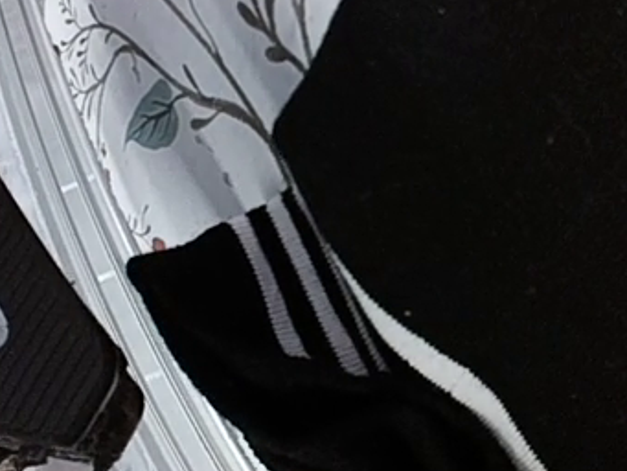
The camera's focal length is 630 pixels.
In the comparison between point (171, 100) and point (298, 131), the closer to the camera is point (298, 131).
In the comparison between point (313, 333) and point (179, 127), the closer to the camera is point (313, 333).
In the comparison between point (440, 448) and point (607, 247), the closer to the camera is point (607, 247).
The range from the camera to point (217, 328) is 0.094 m.
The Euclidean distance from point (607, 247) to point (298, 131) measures 0.052 m.
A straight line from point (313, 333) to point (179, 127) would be 0.062 m long.
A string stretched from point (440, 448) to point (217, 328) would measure 0.037 m.
